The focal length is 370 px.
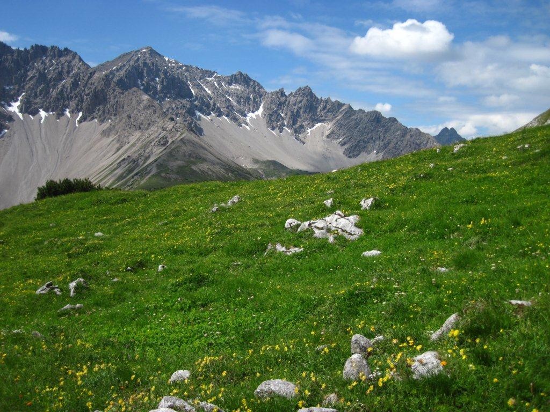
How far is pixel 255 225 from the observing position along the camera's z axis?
24.7m

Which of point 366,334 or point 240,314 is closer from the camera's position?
point 366,334

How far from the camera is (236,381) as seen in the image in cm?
886

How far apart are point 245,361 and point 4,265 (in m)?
22.3

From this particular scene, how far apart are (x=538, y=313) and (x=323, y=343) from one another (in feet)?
16.3

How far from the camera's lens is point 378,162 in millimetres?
34500

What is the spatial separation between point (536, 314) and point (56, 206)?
43.6 metres

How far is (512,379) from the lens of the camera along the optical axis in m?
5.95

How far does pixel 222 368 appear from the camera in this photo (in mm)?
9680

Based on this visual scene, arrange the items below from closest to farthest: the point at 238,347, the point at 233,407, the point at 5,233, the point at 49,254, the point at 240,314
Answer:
1. the point at 233,407
2. the point at 238,347
3. the point at 240,314
4. the point at 49,254
5. the point at 5,233

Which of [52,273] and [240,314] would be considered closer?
[240,314]

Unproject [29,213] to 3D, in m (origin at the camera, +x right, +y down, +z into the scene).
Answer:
(-25.53, 0.81, 37.94)

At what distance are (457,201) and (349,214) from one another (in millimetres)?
5920

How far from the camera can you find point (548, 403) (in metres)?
5.54

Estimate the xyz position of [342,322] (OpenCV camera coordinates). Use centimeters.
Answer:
(204, 351, 1098)

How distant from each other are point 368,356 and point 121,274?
54.3 ft

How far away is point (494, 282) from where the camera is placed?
10.5 m

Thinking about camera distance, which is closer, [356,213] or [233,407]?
[233,407]

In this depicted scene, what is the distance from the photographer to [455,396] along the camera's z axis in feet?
20.2

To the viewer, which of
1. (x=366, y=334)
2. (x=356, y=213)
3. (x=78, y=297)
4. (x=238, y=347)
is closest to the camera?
(x=366, y=334)

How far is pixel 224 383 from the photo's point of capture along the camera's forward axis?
8867 millimetres

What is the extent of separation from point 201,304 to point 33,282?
37.1ft

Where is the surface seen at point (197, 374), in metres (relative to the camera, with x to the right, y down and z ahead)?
(-2.01, 4.42, 9.55)
